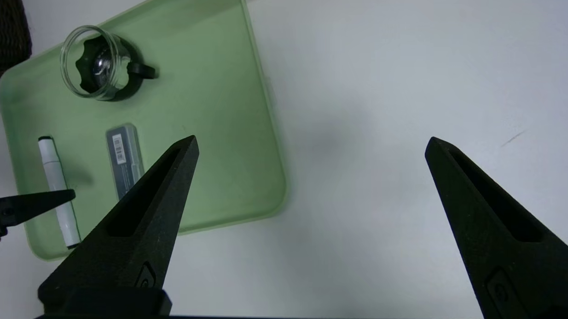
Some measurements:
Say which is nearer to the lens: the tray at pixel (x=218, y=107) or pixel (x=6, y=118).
the tray at pixel (x=218, y=107)
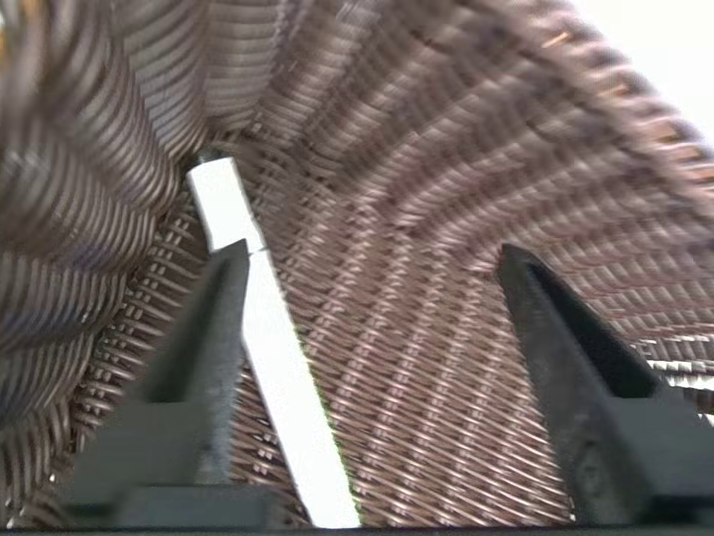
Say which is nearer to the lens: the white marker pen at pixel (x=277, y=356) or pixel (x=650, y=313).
the white marker pen at pixel (x=277, y=356)
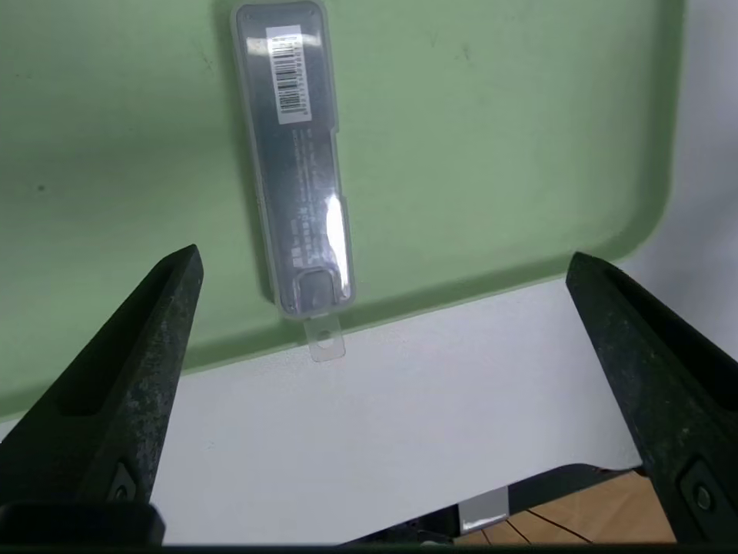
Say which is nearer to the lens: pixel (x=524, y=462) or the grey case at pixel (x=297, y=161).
the grey case at pixel (x=297, y=161)
